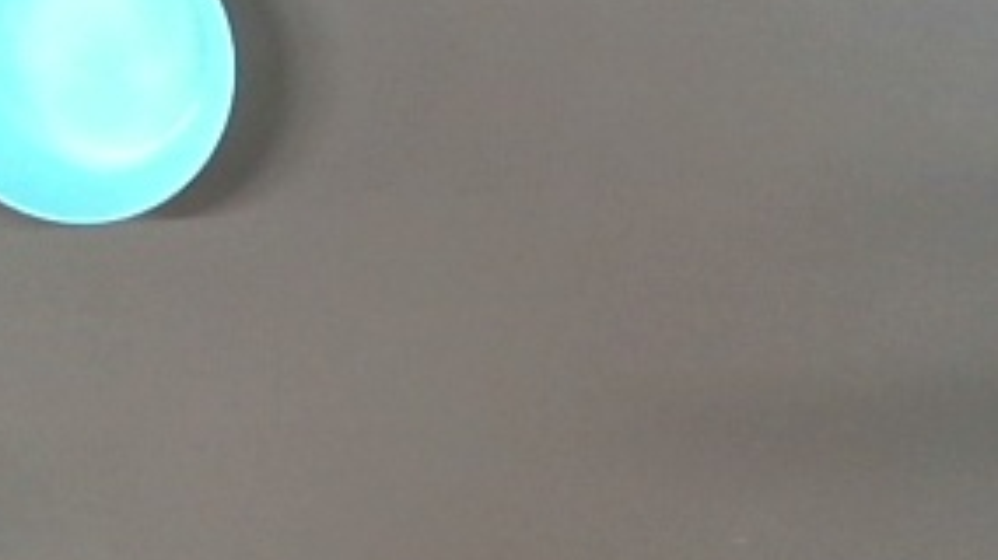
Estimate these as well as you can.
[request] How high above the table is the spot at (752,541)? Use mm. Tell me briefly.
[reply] Its height is 0 mm.
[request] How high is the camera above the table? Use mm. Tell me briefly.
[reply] The camera is at 544 mm.
